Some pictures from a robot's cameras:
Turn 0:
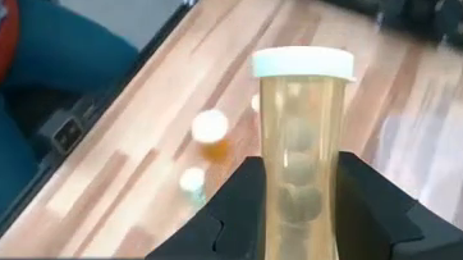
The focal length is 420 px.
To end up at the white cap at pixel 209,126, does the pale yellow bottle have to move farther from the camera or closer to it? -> farther
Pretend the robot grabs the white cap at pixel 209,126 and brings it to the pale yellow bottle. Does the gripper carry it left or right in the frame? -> right
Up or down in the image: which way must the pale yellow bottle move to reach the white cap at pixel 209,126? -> down
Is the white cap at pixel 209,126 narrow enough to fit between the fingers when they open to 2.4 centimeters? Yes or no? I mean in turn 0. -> no
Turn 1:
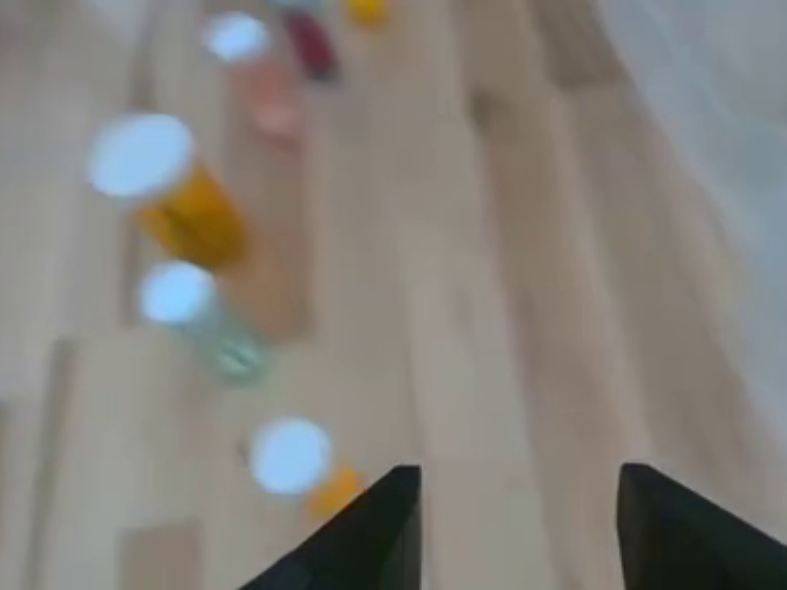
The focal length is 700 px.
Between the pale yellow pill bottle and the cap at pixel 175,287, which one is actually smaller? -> the cap
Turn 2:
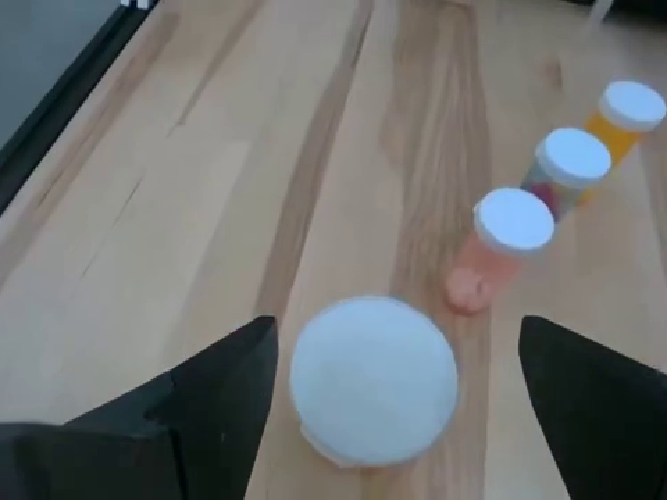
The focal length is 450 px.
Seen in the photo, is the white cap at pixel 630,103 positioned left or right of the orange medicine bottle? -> right
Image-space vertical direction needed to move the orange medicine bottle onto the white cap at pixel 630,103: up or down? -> up
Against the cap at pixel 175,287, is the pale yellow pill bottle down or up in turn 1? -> up
